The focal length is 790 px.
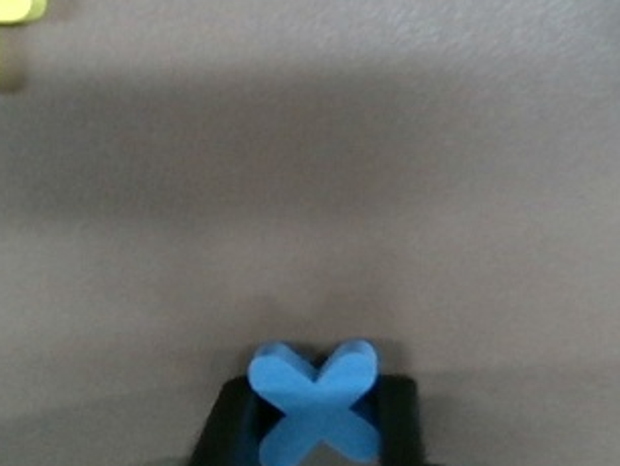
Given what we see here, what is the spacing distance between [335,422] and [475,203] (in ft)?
0.160

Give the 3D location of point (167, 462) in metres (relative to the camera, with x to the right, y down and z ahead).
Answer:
(-0.028, 0.045, 0.163)

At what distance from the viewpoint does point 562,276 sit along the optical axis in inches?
5.99

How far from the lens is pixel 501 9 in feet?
0.464

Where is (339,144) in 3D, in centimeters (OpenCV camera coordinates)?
(0.6, -1.7, 14.8)

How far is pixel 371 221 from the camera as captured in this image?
151 millimetres

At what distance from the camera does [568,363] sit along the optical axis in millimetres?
156

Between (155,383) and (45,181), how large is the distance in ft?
0.146

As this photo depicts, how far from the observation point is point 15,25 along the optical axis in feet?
0.479

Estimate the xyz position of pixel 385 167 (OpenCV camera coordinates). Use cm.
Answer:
(1.5, -1.3, 14.9)

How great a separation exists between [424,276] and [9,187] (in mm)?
81

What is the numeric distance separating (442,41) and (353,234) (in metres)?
0.040

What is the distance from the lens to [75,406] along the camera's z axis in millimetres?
162

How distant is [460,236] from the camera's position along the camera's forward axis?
0.151 m

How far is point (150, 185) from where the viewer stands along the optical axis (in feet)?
0.497

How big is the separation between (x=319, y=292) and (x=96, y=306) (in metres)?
0.043

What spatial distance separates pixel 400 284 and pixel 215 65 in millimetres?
55

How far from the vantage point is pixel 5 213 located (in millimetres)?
154
